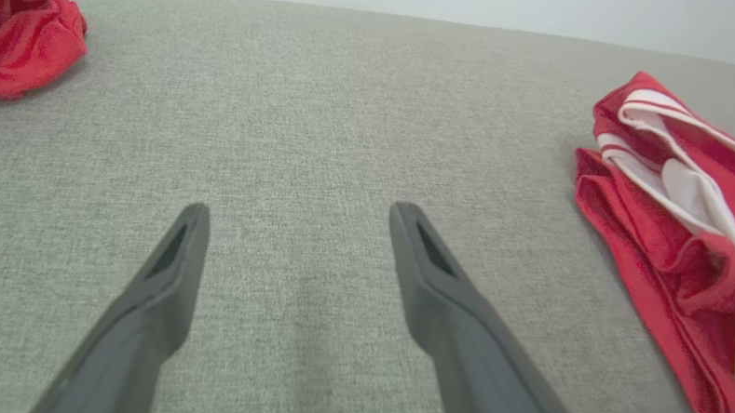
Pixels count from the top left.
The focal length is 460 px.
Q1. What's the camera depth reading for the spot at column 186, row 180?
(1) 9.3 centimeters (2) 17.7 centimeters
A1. (2)

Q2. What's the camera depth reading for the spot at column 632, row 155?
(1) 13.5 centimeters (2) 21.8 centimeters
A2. (2)

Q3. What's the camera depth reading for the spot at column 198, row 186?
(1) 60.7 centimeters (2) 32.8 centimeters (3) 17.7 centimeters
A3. (3)

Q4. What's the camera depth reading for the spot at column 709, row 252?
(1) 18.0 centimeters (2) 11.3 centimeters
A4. (1)

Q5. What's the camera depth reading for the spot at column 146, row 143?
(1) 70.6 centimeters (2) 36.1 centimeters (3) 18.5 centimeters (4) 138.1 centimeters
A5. (3)

